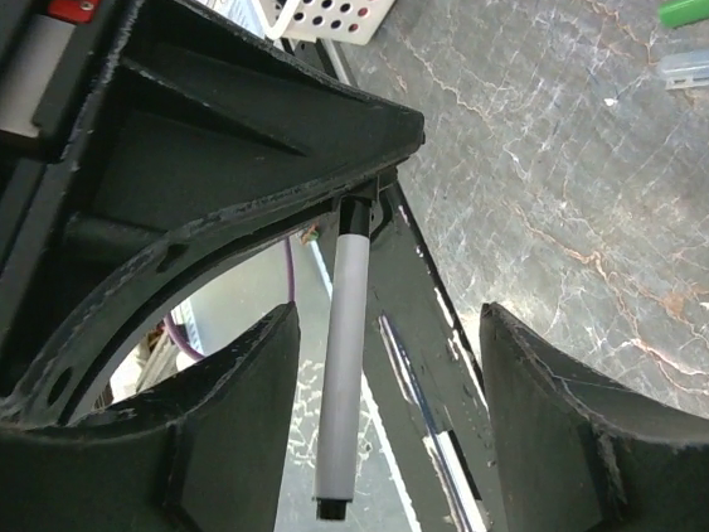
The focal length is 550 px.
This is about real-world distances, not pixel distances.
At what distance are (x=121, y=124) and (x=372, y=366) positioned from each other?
342 millimetres

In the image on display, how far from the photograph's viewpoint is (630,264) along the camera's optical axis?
26.4 centimetres

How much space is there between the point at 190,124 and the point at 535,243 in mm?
228

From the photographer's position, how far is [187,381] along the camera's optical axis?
0.10 metres

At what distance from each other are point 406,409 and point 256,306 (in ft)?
0.86

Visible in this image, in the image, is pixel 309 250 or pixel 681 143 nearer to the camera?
pixel 681 143

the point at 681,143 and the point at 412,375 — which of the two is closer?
the point at 681,143

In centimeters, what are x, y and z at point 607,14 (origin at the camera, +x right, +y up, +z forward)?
(12.9, 12.8, 26.3)

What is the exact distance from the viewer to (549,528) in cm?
8.1

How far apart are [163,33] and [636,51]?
0.22 m

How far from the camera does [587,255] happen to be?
0.933ft

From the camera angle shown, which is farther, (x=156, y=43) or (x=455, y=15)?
(x=455, y=15)

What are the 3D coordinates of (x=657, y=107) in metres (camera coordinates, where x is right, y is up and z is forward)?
(0.145, 0.075, 0.246)

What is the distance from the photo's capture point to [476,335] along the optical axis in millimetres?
354

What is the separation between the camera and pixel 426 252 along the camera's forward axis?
38.9 cm

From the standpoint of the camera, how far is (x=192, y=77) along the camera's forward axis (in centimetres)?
14.3

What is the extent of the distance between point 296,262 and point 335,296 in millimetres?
397

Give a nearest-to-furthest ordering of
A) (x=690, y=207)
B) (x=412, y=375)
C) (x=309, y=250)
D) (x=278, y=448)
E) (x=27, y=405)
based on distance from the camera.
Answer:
1. (x=27, y=405)
2. (x=278, y=448)
3. (x=690, y=207)
4. (x=412, y=375)
5. (x=309, y=250)

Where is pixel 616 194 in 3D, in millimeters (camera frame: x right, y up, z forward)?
(134, 36, 267)

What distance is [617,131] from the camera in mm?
264

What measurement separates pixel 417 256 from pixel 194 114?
0.28 metres

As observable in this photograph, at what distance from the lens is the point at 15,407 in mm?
97

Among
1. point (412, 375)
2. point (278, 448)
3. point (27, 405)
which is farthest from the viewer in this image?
point (412, 375)
